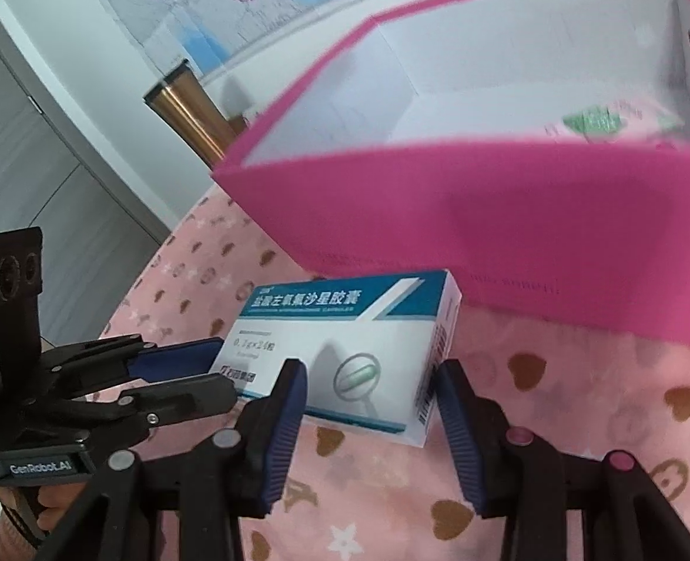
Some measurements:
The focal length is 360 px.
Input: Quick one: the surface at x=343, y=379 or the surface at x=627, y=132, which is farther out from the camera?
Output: The surface at x=627, y=132.
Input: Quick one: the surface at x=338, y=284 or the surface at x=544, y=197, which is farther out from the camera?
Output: The surface at x=338, y=284.
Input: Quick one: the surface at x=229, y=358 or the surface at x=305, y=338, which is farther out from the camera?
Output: The surface at x=229, y=358.
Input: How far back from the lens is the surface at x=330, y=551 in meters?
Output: 0.137 meters.
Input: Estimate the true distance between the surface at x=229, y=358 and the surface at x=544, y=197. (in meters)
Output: 0.151 meters.
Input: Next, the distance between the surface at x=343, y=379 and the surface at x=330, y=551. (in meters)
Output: 0.096 meters.
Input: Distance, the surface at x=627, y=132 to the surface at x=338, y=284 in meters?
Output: 0.198 meters.
